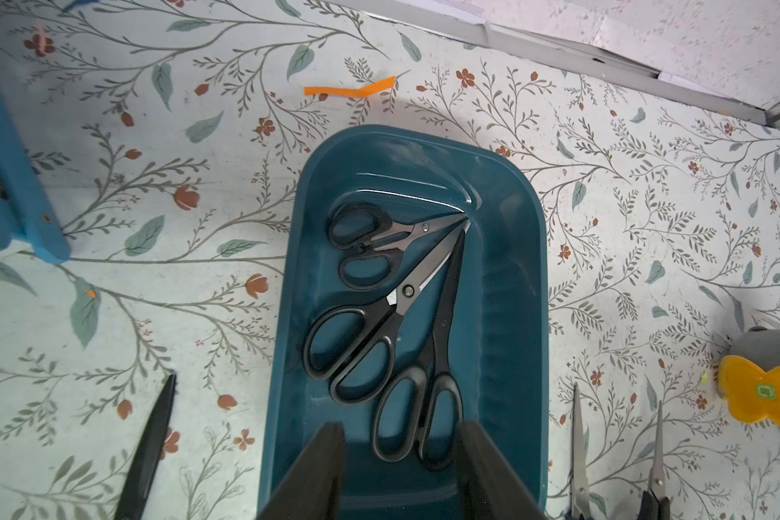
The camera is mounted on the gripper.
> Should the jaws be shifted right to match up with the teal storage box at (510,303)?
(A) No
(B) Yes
B
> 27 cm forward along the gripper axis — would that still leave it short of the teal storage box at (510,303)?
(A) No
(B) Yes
A
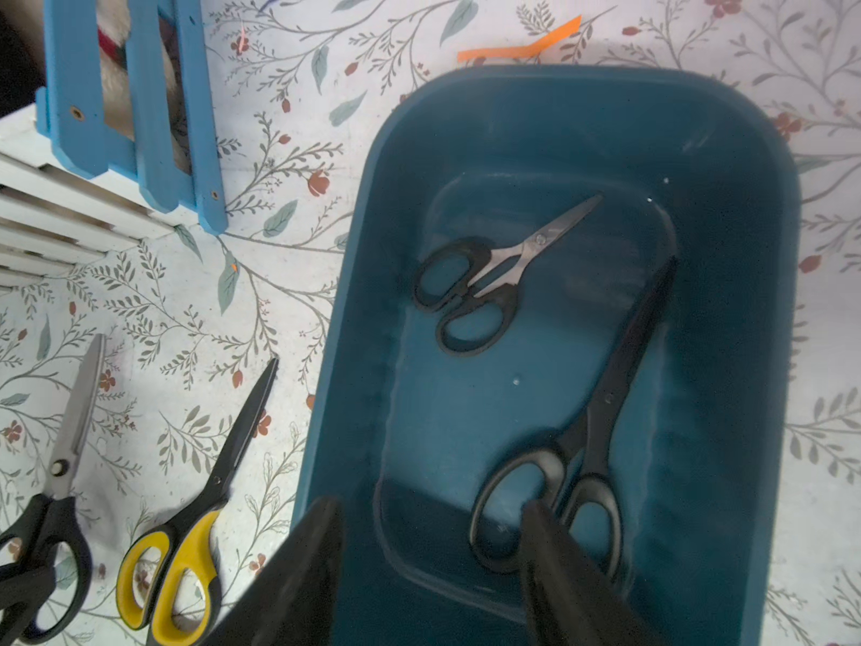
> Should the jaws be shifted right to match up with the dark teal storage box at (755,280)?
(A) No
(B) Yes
B
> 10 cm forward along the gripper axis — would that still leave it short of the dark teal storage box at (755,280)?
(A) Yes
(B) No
B
